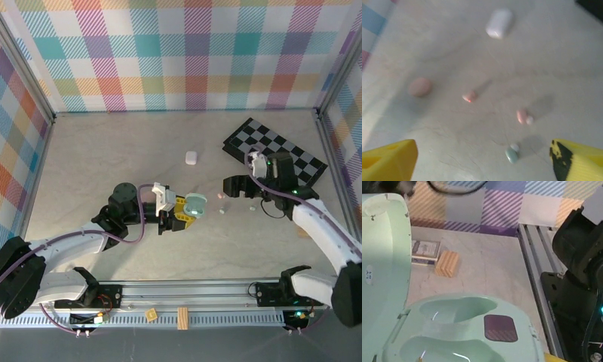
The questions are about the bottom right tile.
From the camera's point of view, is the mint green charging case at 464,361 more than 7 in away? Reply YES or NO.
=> NO
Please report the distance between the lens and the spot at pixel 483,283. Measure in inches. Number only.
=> 19.6
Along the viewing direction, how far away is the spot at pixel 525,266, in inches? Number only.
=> 22.2
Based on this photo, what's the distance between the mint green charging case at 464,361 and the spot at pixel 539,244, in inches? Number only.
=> 23.1
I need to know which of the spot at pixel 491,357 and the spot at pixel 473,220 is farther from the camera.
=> spot at pixel 473,220
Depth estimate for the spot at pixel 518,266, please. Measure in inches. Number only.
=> 22.0
